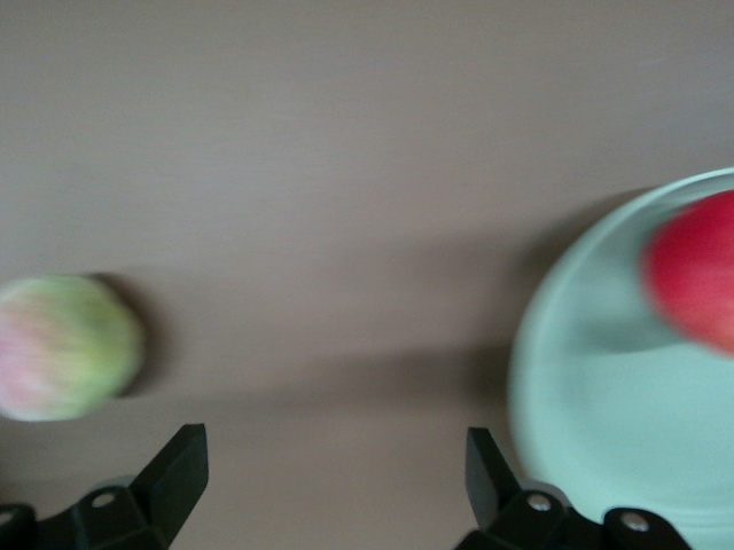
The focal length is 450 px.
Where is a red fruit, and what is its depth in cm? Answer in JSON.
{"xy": [689, 254], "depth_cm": 19.5}
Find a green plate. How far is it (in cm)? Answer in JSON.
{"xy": [623, 403], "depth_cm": 25.5}
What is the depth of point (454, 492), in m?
0.280
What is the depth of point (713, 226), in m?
0.191
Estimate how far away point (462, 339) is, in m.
0.266
